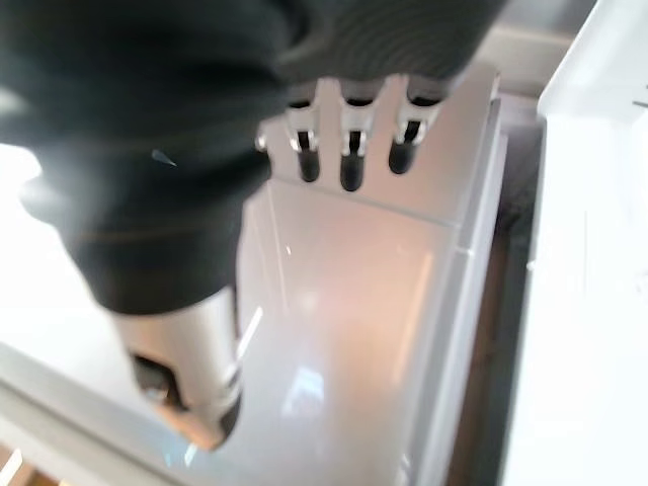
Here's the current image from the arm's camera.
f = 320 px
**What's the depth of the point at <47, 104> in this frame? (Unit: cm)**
Around 4.4 cm

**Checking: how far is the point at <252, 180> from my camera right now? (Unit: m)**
Around 0.066 m

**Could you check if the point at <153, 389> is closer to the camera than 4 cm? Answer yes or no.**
No

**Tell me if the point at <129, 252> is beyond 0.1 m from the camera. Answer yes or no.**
No

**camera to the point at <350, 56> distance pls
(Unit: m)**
Around 0.068 m

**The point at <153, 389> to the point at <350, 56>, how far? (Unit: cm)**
Around 9.0 cm

